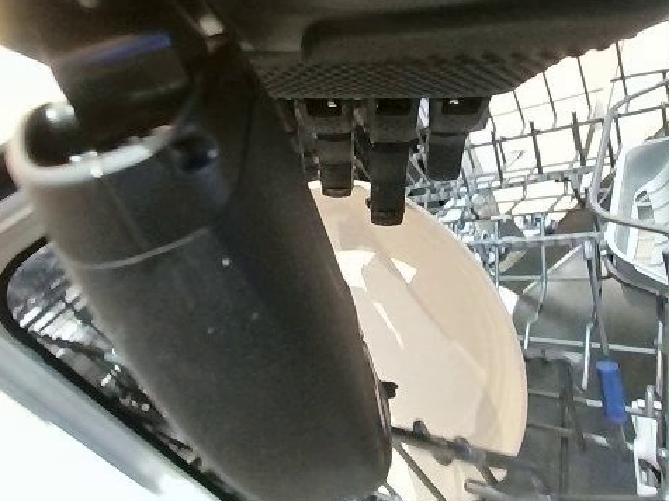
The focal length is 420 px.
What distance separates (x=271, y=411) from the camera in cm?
6.9

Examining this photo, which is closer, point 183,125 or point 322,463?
point 183,125

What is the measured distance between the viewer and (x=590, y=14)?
50mm

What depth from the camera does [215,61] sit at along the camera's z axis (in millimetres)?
52

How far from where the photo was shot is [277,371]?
6.5 cm

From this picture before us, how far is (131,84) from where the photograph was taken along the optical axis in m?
0.048

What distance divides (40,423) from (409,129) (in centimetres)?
24.4

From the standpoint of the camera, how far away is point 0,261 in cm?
25.7

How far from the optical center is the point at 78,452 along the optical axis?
0.243 m

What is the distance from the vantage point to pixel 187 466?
1.010ft

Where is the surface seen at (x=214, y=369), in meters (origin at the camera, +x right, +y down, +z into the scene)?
(-0.017, 0.017, 0.062)

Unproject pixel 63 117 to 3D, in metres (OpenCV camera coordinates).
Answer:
(-0.031, -0.015, 0.050)

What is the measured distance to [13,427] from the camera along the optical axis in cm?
22.2

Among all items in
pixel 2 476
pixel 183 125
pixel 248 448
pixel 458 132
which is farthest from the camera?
pixel 2 476

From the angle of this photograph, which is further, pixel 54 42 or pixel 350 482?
pixel 350 482

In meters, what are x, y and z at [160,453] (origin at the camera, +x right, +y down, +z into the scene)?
(-0.118, 0.139, 0.293)

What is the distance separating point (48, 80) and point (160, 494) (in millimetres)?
261

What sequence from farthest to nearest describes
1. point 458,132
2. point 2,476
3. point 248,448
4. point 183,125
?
point 2,476 > point 458,132 > point 248,448 > point 183,125

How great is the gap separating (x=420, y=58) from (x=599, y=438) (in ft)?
0.769

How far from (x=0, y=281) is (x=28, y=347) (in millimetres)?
42

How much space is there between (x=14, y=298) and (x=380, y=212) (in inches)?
9.16

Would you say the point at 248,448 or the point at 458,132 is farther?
the point at 458,132

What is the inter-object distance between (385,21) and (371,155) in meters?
0.096
